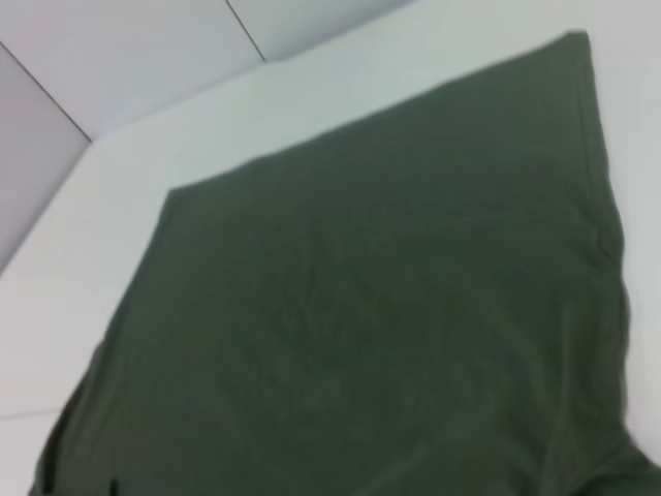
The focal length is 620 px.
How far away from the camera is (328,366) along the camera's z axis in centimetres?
48.1

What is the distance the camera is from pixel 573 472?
1.092 ft

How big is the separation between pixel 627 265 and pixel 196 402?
1.152ft

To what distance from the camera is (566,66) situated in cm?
58.9

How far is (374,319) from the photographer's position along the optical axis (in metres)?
0.490

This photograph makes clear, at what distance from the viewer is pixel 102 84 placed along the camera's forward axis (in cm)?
111.2

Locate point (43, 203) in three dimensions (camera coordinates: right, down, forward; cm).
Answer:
(-51.2, -8.1, 110.5)

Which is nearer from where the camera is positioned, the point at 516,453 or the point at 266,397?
the point at 516,453

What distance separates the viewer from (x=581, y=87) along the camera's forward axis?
1.826 ft

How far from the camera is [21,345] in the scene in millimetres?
787

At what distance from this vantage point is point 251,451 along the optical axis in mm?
463

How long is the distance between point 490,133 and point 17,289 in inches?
28.09

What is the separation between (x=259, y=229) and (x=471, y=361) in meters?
0.322

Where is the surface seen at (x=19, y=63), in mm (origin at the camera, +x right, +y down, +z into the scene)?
(-558, -327, 1110)

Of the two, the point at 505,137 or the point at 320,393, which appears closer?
the point at 320,393

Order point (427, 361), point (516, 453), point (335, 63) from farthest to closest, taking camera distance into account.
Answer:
1. point (335, 63)
2. point (427, 361)
3. point (516, 453)

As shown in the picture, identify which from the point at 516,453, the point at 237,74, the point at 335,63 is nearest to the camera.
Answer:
the point at 516,453

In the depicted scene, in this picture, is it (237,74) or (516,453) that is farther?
(237,74)

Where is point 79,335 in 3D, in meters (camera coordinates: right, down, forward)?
(-0.298, 0.100, 0.731)

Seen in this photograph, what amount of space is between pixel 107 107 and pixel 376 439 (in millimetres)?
943

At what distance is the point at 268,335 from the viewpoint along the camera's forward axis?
54.4 cm

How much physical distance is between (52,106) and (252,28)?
1.449 ft
